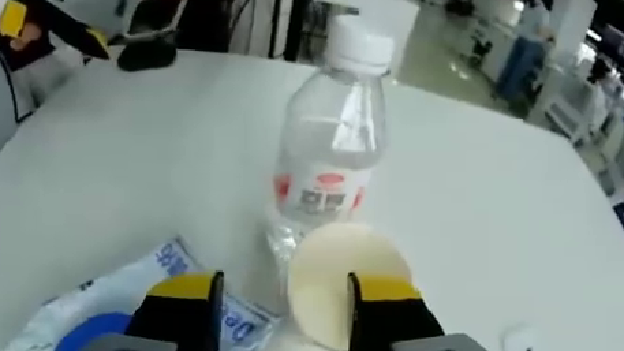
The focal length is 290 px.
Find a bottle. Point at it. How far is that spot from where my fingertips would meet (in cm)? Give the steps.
Where the fingertips would meet: at (302, 265), depth ~ 12.8 cm
Bottle: at (332, 144), depth ~ 13.8 cm
Ahead = object depth - fingertip depth = 13.8 - 12.8 = 1.0 cm
Right of the fingertips ~ 1.5 cm
Down from the fingertips ~ -5.7 cm
Total distance = sqrt(ahead**2 + right**2 + down**2) = sqrt(1.0**2 + 1.5**2 + (-5.7)**2) = 6.0 cm
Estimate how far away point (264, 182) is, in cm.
27.9
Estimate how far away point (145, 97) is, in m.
0.358
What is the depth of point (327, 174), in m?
0.146
